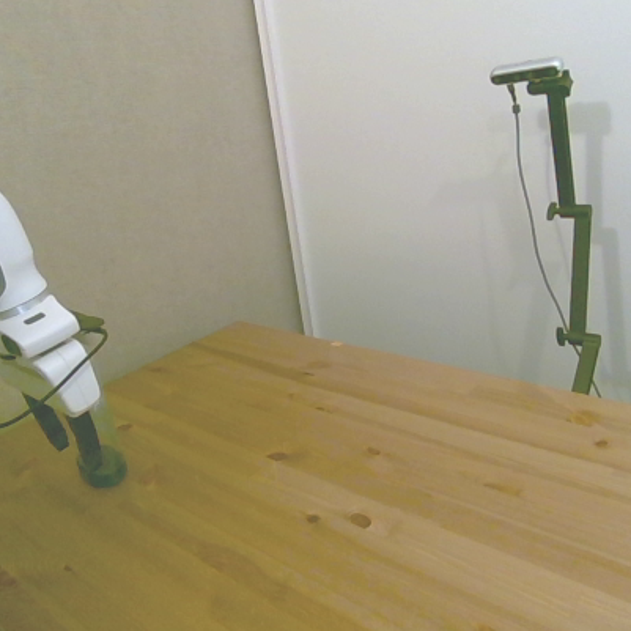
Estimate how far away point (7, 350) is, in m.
0.66
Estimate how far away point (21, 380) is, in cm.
72.9
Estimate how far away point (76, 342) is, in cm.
66.5
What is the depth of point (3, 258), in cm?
64.6
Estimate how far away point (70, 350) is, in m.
0.66
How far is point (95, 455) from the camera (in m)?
0.73
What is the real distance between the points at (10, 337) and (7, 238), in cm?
10.4
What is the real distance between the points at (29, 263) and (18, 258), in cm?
1.8
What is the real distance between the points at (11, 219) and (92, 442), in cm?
27.3
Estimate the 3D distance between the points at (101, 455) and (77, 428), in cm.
5.6
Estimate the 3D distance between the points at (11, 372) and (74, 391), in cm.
14.1
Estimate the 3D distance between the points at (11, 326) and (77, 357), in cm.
7.5
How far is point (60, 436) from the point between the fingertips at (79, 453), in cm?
4.3
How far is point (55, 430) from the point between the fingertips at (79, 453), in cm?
4.8
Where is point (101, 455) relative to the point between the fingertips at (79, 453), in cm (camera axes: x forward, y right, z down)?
-3.0, 3.8, -0.8
